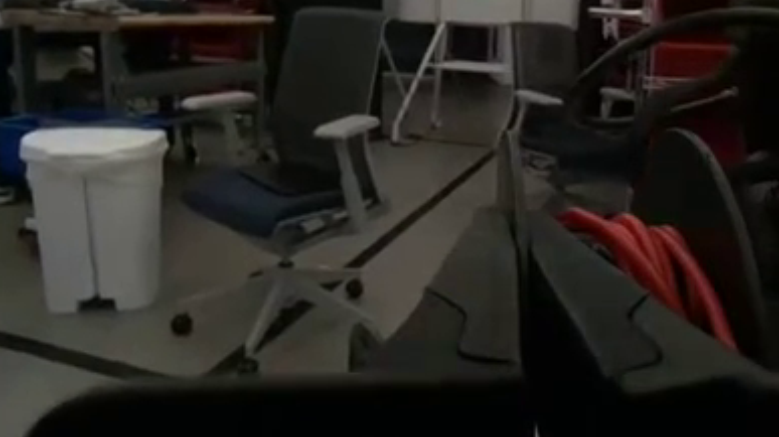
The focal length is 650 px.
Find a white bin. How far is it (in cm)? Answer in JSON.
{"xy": [91, 164], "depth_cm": 214.6}
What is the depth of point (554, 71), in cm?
333.4
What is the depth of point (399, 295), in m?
2.486
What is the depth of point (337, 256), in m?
2.831
